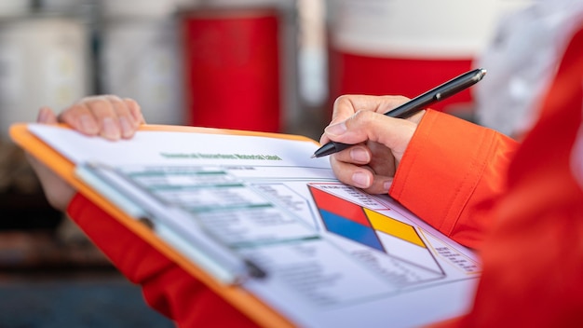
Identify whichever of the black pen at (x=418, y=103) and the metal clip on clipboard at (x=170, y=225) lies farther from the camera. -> the black pen
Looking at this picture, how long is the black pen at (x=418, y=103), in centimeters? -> 14.3 cm
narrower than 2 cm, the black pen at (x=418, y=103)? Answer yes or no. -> yes
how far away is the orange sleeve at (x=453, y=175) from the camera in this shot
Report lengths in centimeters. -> 78.4 cm
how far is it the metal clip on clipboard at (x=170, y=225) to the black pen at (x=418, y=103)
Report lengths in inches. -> 10.8 in
